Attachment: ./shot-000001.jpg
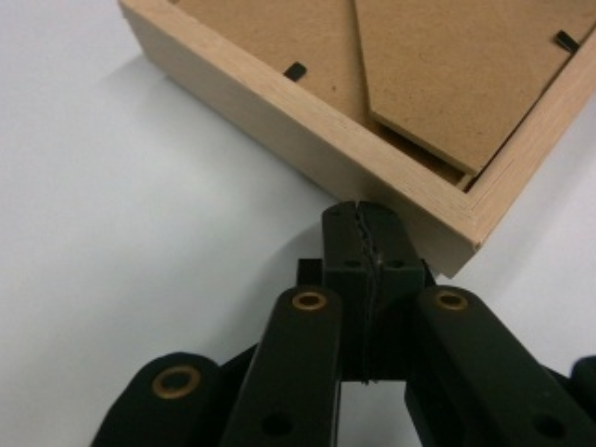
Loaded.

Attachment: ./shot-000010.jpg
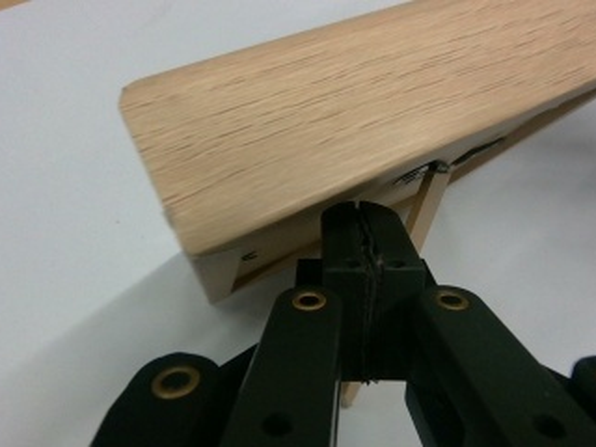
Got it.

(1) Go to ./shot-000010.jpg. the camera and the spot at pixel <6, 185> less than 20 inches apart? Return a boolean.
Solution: true
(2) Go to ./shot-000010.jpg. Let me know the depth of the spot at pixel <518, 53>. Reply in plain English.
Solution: Around 3.7 inches.
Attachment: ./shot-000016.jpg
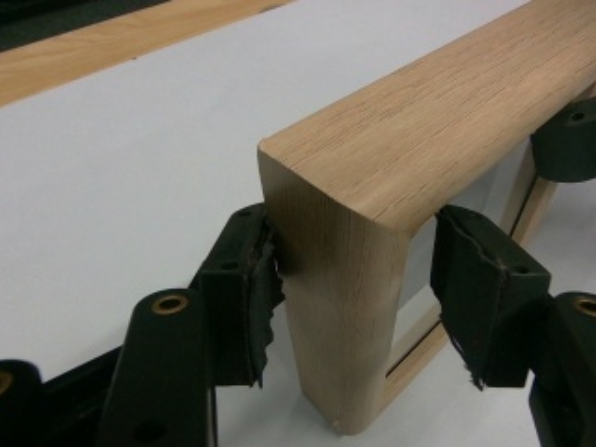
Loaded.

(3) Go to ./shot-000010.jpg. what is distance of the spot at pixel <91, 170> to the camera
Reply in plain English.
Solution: 8.2 inches from the camera.
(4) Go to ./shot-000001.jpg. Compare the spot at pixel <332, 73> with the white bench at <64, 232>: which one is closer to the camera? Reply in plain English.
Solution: The spot at pixel <332, 73>, by the look of it.
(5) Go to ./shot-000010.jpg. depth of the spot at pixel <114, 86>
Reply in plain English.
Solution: Close to 9.6 inches.
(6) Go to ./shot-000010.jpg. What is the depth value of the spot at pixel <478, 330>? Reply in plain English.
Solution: 2.4 inches or so.
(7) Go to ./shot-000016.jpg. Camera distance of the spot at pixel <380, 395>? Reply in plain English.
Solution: Approximately 5.0 inches.
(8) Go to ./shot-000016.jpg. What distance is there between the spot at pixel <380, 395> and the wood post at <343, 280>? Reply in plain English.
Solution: They're about 2.6 inches apart.
